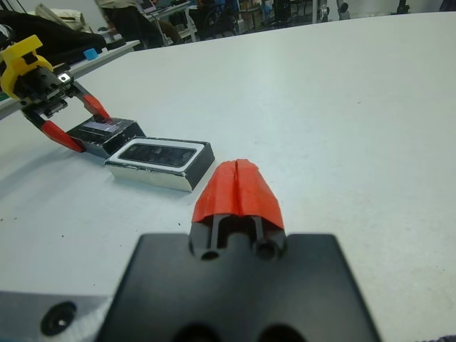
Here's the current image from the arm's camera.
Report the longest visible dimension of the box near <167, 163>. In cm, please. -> 10.5cm.
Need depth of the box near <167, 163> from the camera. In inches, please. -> 7.7in.
